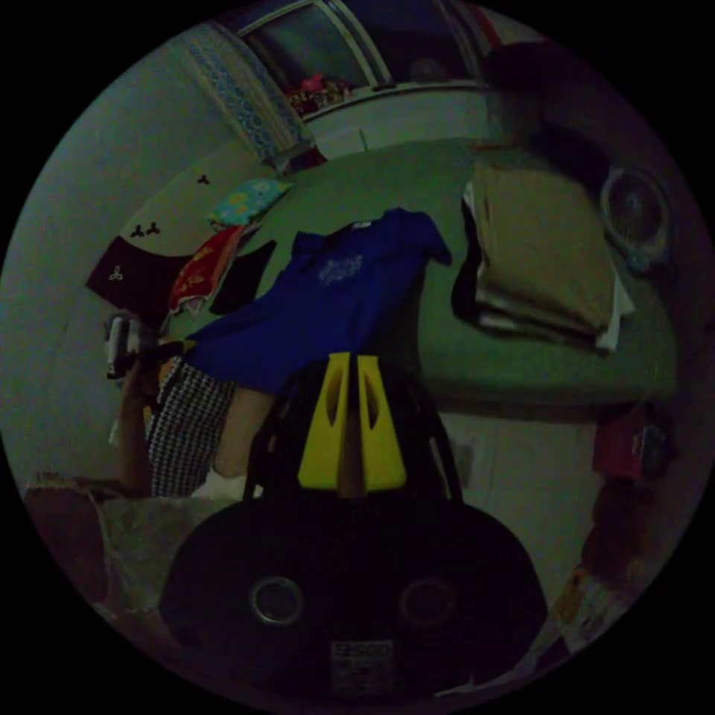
> Guess how far the spot at column 262, row 257 is from the lens.
1) 498 mm 2) 907 mm
2
> Which of the spot at column 237, row 286 and the spot at column 172, row 324 is at the front, depth-wise?
1) the spot at column 237, row 286 2) the spot at column 172, row 324
1
> What's the camera depth reading for the spot at column 213, row 307?
1) 409 mm 2) 899 mm 3) 186 mm
2
> The spot at column 465, row 335 is how far from the camera?
1) 398 mm 2) 788 mm 3) 201 mm 4) 1561 mm
1
> Could you tell me how far apart the spot at column 319, row 192 and the spot at column 172, row 324 really are?
1) 1315 mm 2) 2809 mm
1
> What is the distance between the camera and the spot at column 319, row 192?
1) 1980 mm 2) 3644 mm 3) 6707 mm 4) 1076 mm
4
> I'd like the distance from the camera to the spot at column 194, row 232.
1) 772 mm 2) 1123 mm 3) 531 mm 4) 1634 mm
2
